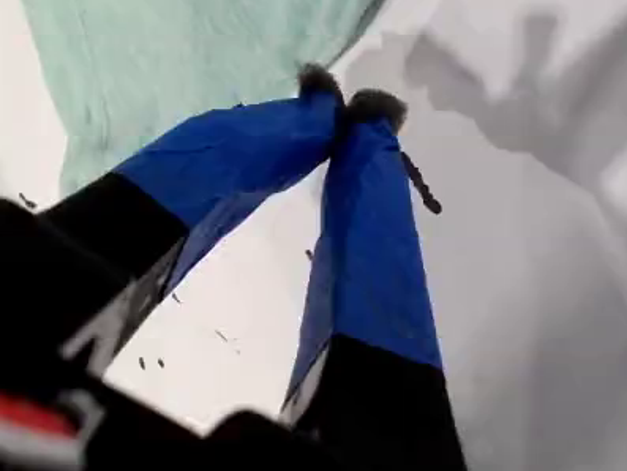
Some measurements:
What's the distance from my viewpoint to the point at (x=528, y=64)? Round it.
16 centimetres.
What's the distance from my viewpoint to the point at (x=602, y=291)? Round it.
16 centimetres.
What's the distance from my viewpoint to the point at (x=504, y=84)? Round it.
16 centimetres.
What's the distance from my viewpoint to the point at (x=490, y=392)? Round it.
19 centimetres.
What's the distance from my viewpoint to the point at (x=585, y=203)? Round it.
16 centimetres.
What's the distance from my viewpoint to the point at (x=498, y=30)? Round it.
16 centimetres.
